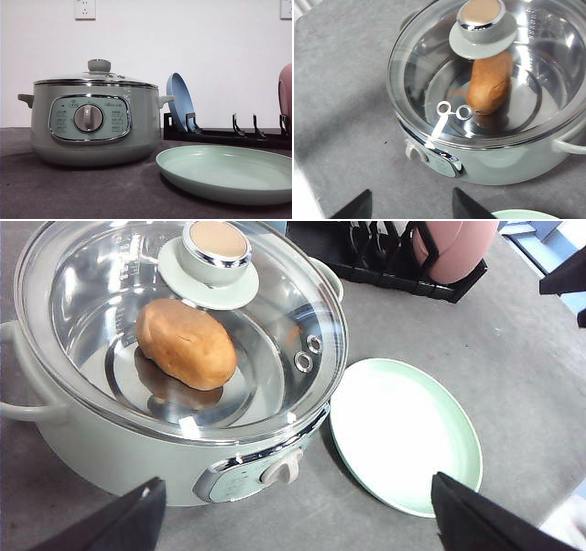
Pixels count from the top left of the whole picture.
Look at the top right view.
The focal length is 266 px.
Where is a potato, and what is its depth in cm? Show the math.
Position in the image: (489, 82)
Opposite edges: (470, 79), (510, 85)
Size in pixels = √((510 − 470)² + (85 − 79)²) = 40 px
True size ≈ 5.0 cm
Depth = focal length × true size / size in pixels = 266 × 5.0 / 40 = 33.2 cm
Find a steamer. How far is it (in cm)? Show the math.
Position in the image: (477, 165)
Opposite edges: (490, 23), (490, 184)
Size in pixels = 184 − 23 = 161 px
True size ≈ 18.6 cm
Depth = focal length × true size / size in pixels = 266 × 18.6 / 161 = 30.7 cm
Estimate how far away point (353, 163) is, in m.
0.46
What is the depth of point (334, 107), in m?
0.54
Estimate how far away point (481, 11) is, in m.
0.26
